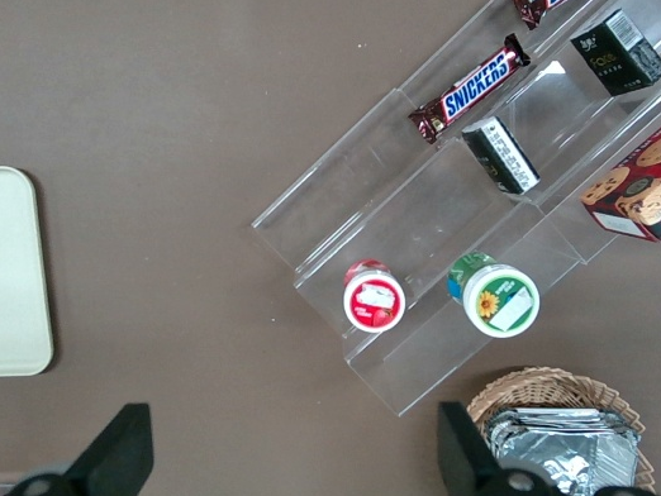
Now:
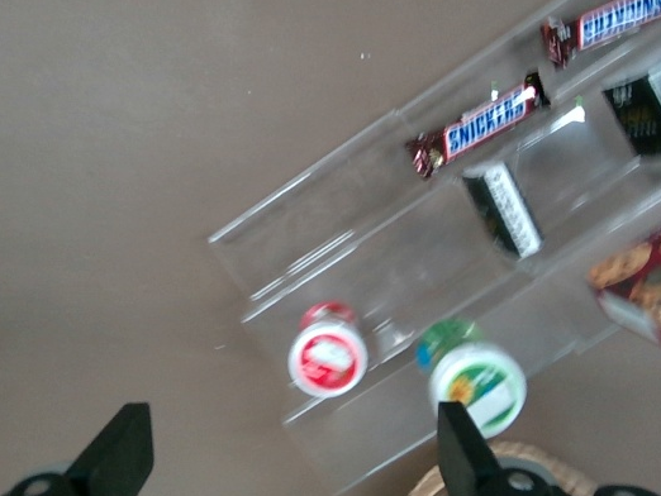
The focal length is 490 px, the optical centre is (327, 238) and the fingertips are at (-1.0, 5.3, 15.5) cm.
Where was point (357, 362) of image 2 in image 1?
[400, 299]
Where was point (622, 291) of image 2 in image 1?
[610, 201]
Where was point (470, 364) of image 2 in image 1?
[493, 278]
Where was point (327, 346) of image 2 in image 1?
[372, 289]
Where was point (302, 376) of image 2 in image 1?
[356, 318]
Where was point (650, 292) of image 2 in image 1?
[631, 196]
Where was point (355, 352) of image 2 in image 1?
[396, 291]
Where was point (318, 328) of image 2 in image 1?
[362, 276]
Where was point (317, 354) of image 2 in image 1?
[366, 297]
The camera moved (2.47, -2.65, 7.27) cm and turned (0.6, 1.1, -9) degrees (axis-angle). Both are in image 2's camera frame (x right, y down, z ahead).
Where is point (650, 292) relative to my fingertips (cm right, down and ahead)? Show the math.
Match in image 1: (631, 196)
Lens distortion: small
With the camera's turn undone = (631, 196) rotated by (-0.6, -1.1, 9) degrees = (620, 248)
Shift in y = 248 - 292 = -44 px
Pixels from centre = 248 - 238 = 10 px
Depth = (focal length × move down - pixels from centre × move ahead) / shift = (490 × (-2.65) - 10 × 7.27) / (-44) = (-1298.5 - 72.7) / (-44) = -1371.2 / (-44) = 31.2 cm
Right of the camera ≈ 20.8 cm
Down from the camera ≈ 3.5 cm
From the fingertips = (right, down, depth) - fingertips = (20.8, 3.5, 31.2) - (-1.0, 5.3, 15.5) = (21.8, -1.8, 15.7) cm
Between the fingers? no
